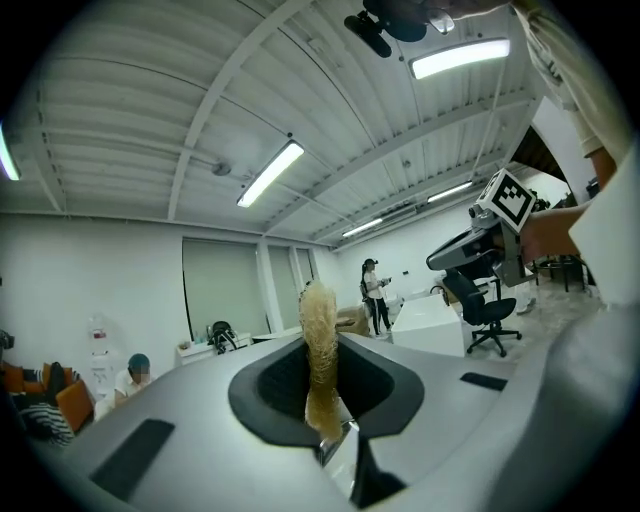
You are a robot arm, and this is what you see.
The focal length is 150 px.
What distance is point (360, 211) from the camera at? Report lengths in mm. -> 3693 millimetres
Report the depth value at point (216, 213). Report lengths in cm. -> 238.9 centimetres
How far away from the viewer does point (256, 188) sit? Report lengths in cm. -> 168.0 centimetres
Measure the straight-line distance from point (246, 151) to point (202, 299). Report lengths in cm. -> 238.1 centimetres
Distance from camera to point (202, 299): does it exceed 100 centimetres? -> Yes
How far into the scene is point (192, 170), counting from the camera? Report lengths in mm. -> 1387 millimetres
